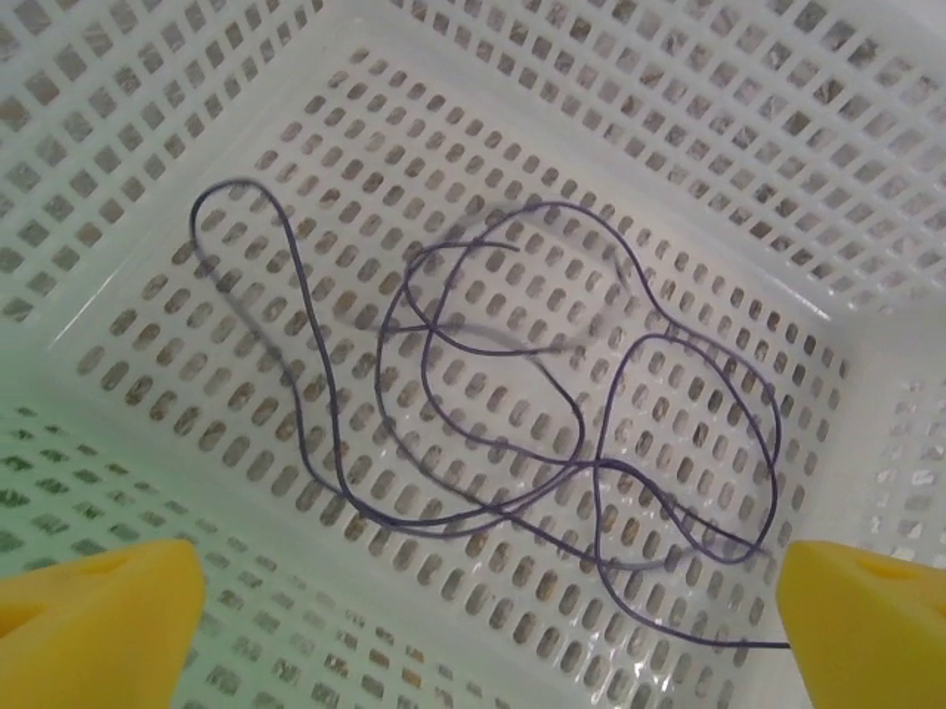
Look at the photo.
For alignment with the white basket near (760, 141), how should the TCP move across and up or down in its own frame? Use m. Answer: You'd move 0.103 m right and 0.051 m up.
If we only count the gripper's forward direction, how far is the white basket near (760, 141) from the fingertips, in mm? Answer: That'd be 165 mm.
